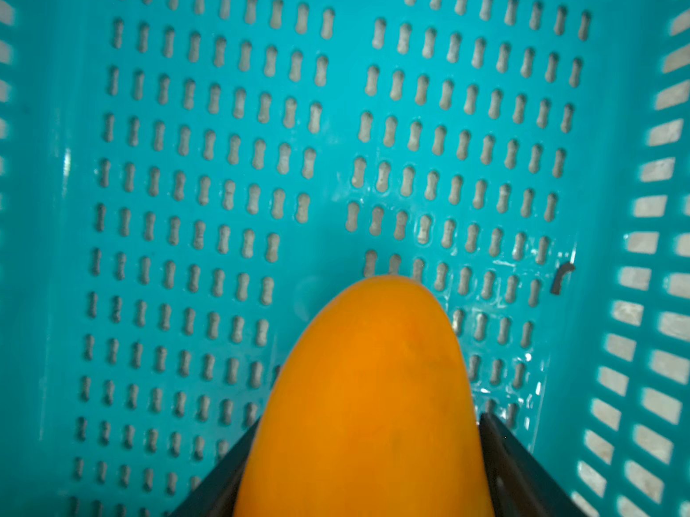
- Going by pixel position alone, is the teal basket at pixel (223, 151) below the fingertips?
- no
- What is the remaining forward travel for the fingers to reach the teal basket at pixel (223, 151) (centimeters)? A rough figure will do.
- 5 centimeters
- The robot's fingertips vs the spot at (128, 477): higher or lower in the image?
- higher
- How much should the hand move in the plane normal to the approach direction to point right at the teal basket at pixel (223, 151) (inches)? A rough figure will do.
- 2 inches left / 3 inches up
